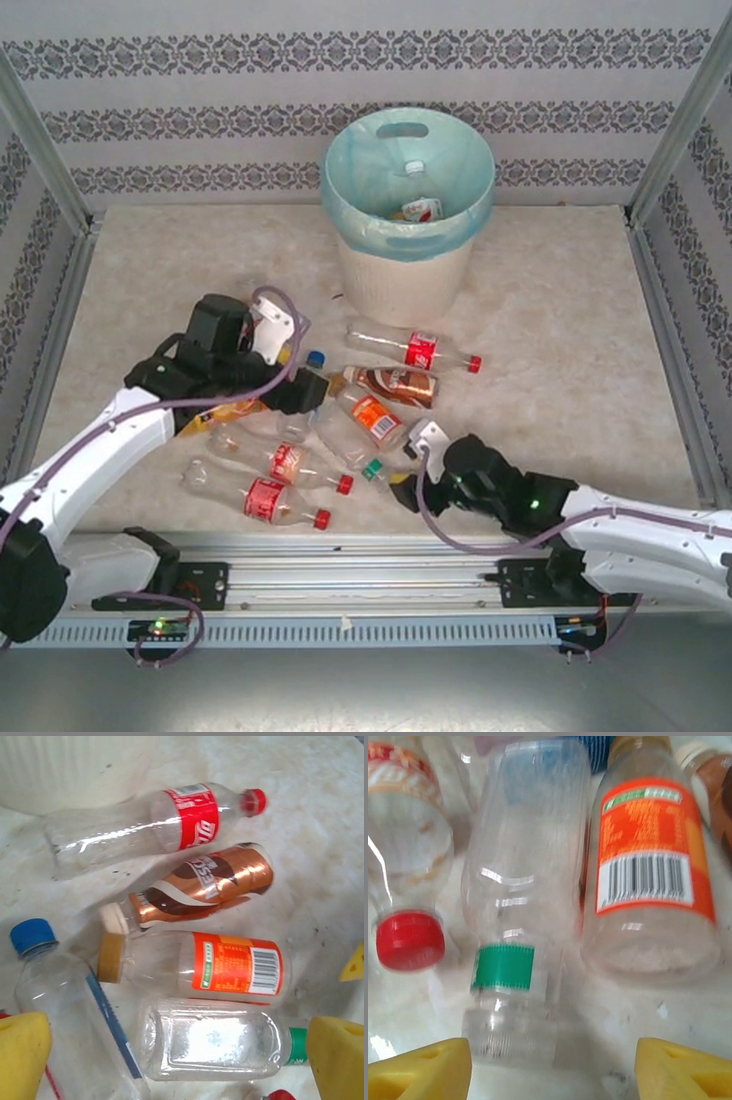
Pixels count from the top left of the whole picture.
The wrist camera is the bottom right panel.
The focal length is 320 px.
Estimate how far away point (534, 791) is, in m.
0.153
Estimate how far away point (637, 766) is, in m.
0.164
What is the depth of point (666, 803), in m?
0.143
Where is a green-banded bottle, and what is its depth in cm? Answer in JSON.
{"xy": [505, 967], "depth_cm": 12.8}
